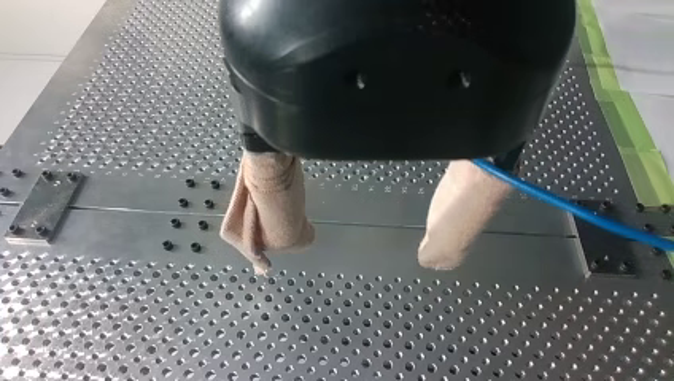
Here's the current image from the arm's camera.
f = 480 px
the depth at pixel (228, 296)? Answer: 19.4 in
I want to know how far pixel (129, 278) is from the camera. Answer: 19.7 in
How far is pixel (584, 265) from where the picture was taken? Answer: 20.1 in
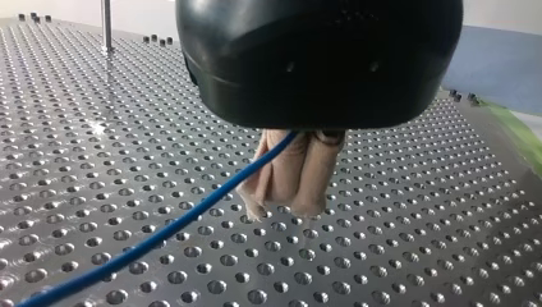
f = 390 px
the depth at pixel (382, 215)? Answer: 10.6 in
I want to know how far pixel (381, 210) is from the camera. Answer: 10.8 in
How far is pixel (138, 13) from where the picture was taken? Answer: 44.1 in
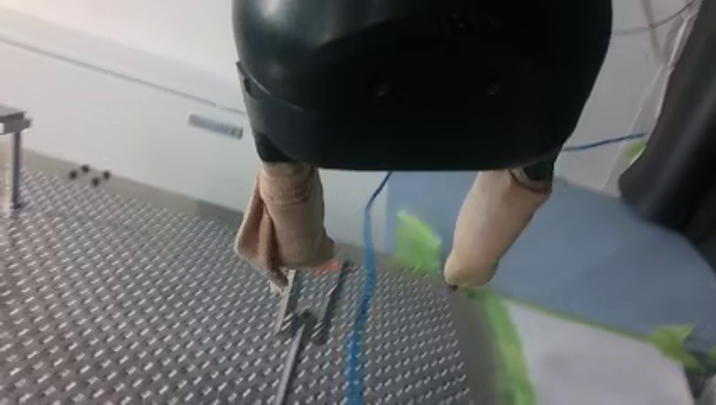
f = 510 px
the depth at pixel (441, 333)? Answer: 23.2 in
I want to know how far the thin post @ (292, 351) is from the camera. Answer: 13.2 in
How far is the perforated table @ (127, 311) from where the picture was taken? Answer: 18.3 in
